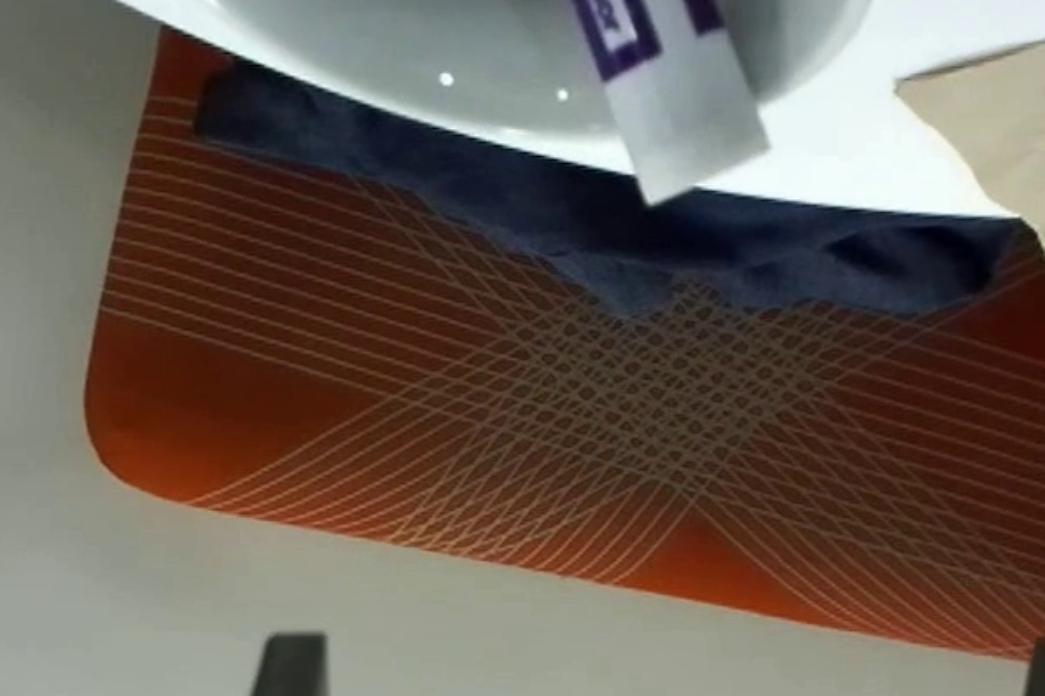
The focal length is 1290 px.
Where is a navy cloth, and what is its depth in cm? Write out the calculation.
Pixel: (772, 250)
Opposite edges: (209, 143), (967, 298)
Span in the image = sqrt((967 - 209)^2 + (298 - 143)^2) = 774 px
Physical span ≈ 57.5 cm
Distance from the camera = focal length * physical span / span in the image = 1290 * 57.5 / 774 = 95.8 cm
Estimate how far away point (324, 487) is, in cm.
103.5
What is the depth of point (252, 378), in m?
1.023
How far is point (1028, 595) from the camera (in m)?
1.029
